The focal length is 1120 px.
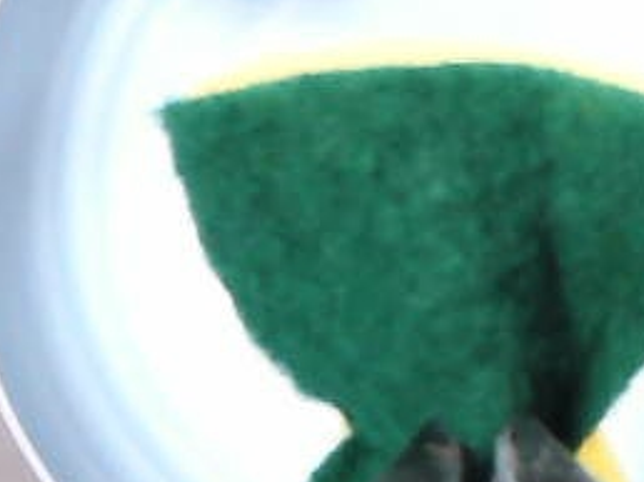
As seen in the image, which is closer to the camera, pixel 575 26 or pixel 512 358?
pixel 512 358

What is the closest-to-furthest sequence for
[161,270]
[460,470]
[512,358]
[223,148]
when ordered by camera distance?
[460,470] < [512,358] < [223,148] < [161,270]

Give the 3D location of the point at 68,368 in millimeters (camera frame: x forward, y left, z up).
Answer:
(278, 59, -30)

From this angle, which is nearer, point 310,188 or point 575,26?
point 310,188

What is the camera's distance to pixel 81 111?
30.2 cm

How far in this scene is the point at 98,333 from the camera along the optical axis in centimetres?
28.3

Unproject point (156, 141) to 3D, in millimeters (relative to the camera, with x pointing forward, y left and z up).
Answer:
(303, 43, 26)

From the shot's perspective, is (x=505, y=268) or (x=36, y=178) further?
(x=36, y=178)

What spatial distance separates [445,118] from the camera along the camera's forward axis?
14.9 centimetres

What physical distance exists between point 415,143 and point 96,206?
0.163 meters

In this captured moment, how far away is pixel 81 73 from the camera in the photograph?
0.304 m

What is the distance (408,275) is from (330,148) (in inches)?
0.84

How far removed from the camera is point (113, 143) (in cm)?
30.1

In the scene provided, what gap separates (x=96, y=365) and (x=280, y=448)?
48 mm

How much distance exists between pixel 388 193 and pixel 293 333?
2.3cm

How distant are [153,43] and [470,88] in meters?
0.173

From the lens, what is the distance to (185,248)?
292 millimetres

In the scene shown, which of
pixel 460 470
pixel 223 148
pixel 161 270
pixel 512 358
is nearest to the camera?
pixel 460 470

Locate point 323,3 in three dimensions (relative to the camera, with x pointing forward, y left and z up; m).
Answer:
(0.307, 0.000, 0.064)

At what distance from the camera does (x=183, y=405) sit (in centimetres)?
27.7

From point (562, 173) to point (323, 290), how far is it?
3.6cm

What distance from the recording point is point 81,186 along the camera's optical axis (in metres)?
0.297

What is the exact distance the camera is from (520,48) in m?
0.301
